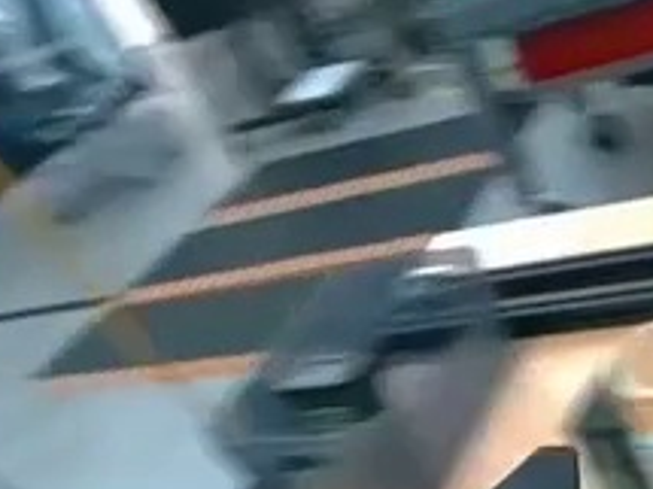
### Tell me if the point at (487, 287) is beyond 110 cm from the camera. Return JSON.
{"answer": false}

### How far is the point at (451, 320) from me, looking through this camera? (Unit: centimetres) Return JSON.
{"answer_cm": 69.3}

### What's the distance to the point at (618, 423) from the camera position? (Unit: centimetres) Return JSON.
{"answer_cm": 44.1}

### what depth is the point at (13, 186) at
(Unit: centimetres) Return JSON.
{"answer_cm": 573.5}

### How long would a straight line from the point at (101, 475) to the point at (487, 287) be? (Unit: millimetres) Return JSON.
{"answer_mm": 2283}

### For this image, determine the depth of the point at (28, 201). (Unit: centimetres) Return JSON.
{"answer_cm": 568.7}

